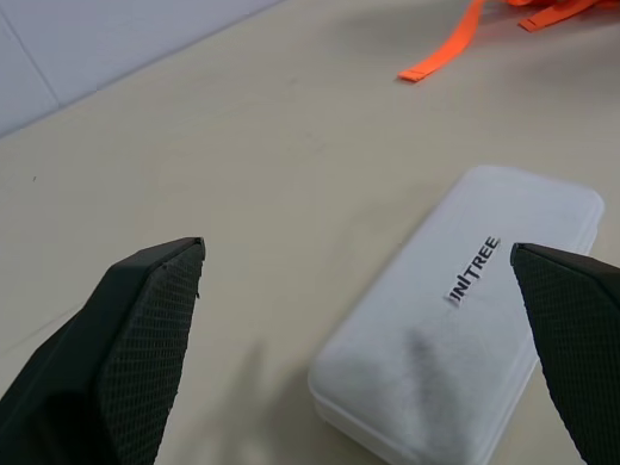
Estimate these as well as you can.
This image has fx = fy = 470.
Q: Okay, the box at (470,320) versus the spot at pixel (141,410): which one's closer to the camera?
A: spot at pixel (141,410)
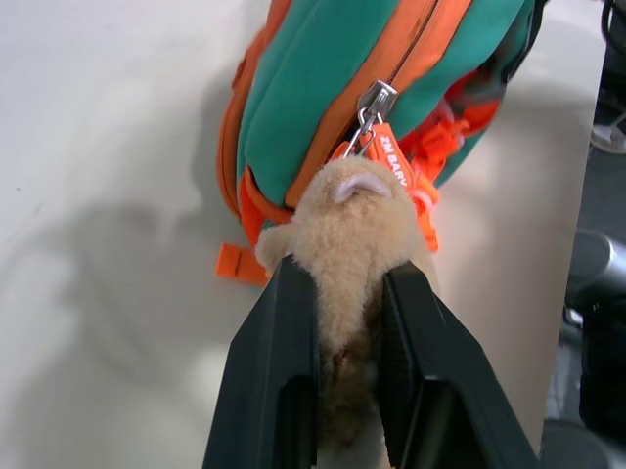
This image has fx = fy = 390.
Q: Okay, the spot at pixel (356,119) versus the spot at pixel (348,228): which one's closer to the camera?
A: spot at pixel (348,228)
